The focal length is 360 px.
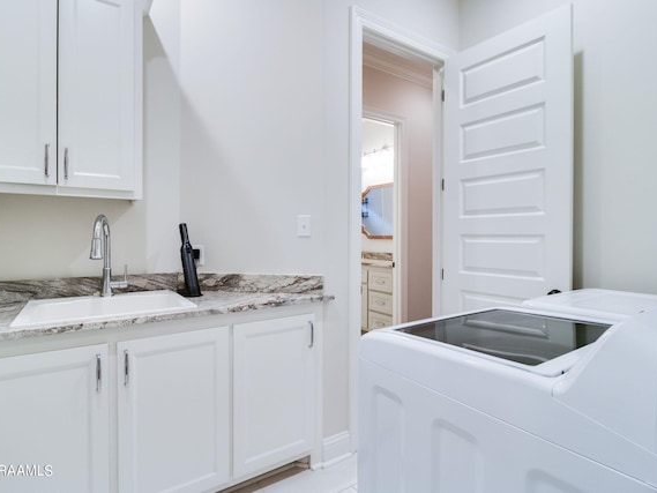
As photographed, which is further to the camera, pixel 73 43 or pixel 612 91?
pixel 612 91

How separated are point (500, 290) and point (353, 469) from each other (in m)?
1.23

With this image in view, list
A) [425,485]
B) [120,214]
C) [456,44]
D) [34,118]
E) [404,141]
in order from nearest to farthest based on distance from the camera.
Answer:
[425,485] → [34,118] → [120,214] → [456,44] → [404,141]

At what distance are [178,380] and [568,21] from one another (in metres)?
2.38

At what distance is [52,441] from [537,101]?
2.49 m

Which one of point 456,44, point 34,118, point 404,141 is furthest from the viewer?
point 404,141

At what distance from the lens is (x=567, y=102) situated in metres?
1.73

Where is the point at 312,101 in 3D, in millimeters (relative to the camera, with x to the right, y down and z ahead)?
(-87, -766, 1879)

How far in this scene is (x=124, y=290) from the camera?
5.66 feet

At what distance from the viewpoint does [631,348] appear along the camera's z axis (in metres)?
0.54

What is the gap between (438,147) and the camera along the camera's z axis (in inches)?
95.7

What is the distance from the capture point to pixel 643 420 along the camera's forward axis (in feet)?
1.65

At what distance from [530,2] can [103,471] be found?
3053 millimetres

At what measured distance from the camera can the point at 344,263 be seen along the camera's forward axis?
1.92 m

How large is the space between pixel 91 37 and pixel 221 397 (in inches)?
63.3

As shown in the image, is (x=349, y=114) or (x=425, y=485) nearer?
(x=425, y=485)

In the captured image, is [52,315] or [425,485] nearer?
[425,485]

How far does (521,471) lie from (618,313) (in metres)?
0.76

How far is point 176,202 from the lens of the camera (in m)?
1.89

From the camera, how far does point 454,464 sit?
71cm

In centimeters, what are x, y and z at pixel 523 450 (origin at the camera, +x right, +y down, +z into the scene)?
(33, 34, 61)

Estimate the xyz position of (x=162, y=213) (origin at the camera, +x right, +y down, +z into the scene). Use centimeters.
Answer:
(-87, -18, 185)

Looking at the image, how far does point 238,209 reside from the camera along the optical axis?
189 centimetres
